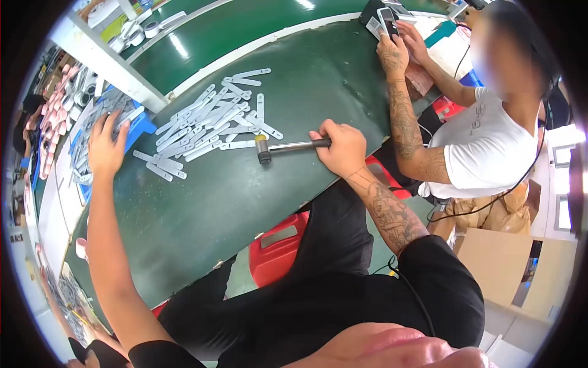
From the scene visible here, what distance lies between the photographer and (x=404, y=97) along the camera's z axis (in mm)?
361

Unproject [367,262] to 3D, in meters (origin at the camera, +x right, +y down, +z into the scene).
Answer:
(0.219, 0.218, 0.511)

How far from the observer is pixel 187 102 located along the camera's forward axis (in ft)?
1.207

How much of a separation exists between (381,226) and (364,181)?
10.8cm

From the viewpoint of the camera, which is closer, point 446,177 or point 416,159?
point 446,177

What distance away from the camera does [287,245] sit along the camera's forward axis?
2.199 ft

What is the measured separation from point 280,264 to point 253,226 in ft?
0.844

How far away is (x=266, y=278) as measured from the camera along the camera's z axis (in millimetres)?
586

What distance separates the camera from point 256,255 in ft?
2.259

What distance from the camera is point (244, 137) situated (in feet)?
1.284

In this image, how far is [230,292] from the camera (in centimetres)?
107.6

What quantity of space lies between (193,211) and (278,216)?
19.2 centimetres

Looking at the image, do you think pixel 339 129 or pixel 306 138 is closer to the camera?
pixel 339 129

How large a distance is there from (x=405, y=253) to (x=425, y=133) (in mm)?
512

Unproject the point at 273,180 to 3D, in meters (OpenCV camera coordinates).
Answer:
(-0.045, -0.022, 0.401)

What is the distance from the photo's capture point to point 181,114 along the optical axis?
0.366 m

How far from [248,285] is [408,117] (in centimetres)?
114.9

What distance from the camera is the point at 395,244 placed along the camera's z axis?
1.167 feet

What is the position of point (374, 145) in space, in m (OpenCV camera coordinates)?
(0.199, -0.114, 0.429)

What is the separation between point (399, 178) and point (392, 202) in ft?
1.317
